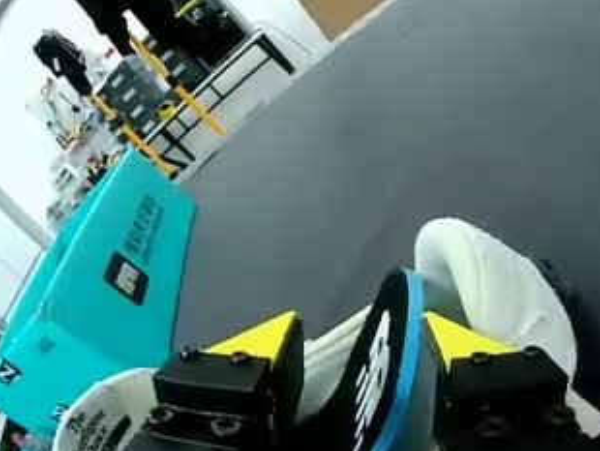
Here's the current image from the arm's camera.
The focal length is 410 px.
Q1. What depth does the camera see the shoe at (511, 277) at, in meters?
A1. around 0.106 meters

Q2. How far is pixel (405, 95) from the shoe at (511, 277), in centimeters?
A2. around 38.6 centimeters

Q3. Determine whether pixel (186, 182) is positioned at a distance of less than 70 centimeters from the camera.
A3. no

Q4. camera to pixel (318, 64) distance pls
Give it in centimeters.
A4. around 79.3 centimeters

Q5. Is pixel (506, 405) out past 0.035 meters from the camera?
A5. yes

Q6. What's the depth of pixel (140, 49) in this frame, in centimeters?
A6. around 195.1 centimeters

